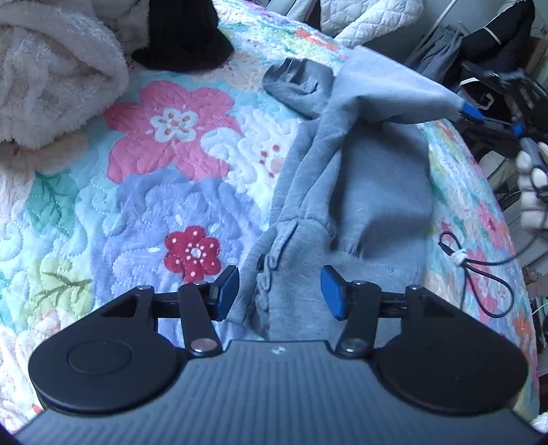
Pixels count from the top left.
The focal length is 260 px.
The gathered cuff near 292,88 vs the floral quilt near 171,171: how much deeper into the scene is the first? 110 millimeters
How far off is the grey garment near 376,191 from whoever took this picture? 275 millimeters
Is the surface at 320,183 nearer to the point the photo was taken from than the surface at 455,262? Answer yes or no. yes
